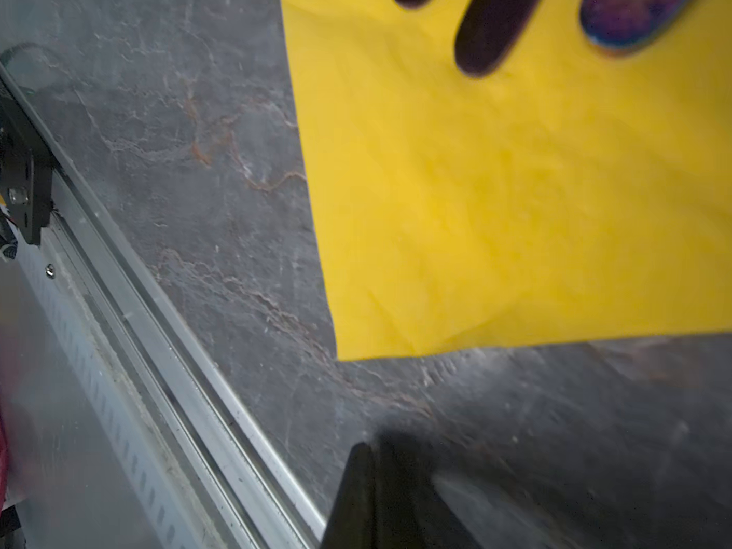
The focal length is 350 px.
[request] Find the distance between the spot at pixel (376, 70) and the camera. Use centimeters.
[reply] 8.1
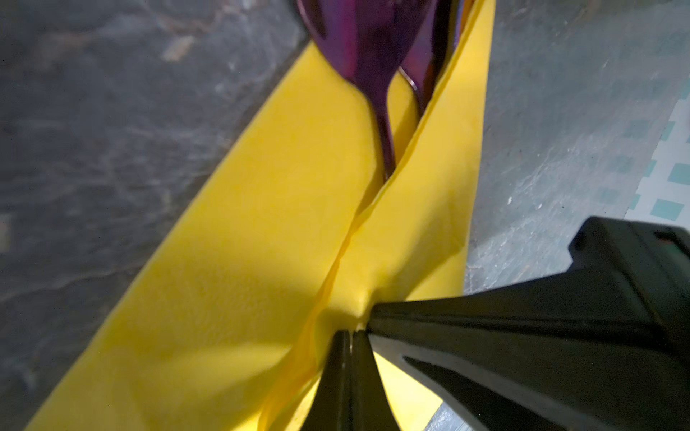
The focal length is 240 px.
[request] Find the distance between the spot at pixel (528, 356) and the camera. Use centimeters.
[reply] 6.4
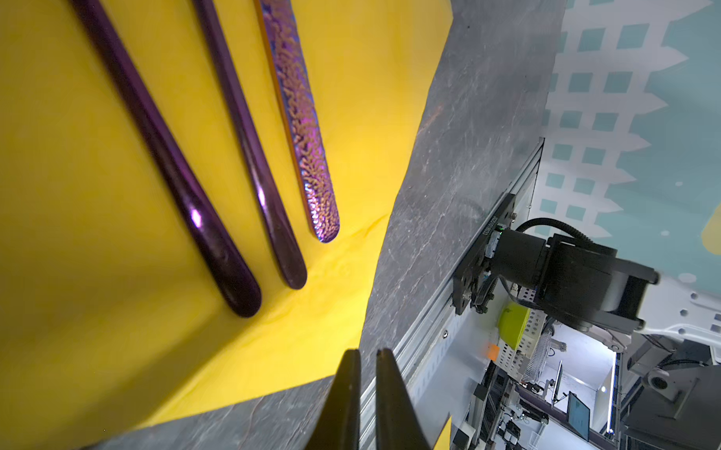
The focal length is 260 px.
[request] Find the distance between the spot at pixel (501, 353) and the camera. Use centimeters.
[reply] 75.7
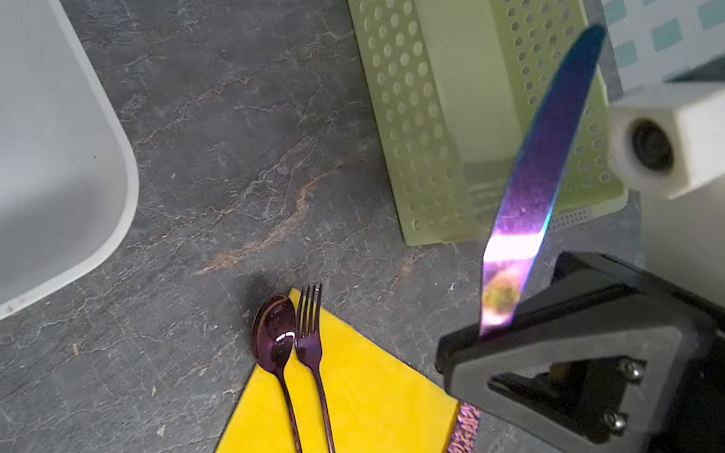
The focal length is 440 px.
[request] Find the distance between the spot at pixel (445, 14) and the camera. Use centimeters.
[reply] 46.7
